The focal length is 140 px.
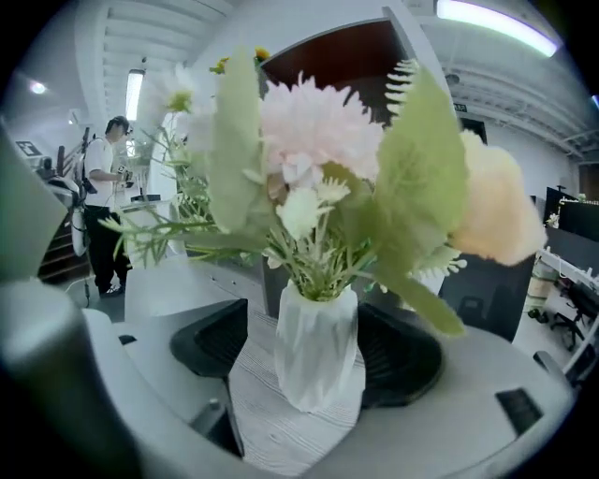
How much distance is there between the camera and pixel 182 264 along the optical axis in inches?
21.87

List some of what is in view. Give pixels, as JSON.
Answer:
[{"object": "table", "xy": [271, 440]}]

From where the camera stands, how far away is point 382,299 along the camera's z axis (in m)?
0.28
